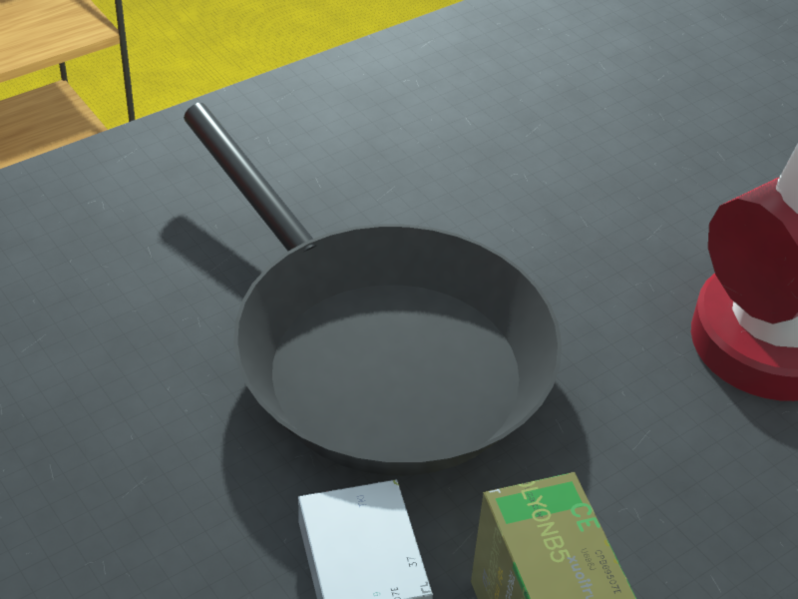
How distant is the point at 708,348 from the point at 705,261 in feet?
0.403

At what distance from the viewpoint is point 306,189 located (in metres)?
1.199

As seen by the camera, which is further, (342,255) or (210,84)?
(210,84)

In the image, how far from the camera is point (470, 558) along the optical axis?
0.937m

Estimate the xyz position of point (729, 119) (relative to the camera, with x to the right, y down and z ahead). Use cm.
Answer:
(30.8, -16.8, 129.6)

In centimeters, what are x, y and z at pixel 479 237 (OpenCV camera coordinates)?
(6.7, -5.2, 116.5)

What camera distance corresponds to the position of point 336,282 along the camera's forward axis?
43.38 inches

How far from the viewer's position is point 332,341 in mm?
1067

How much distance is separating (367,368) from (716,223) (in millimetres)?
279

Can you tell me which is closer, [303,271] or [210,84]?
[303,271]

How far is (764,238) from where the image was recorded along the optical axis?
0.972 m

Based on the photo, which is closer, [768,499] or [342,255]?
[768,499]

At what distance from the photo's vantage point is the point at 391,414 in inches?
40.09

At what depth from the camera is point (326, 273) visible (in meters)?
1.096

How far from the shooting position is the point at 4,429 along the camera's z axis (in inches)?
39.29

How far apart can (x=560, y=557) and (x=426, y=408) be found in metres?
0.227

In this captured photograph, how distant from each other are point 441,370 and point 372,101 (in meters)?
0.343
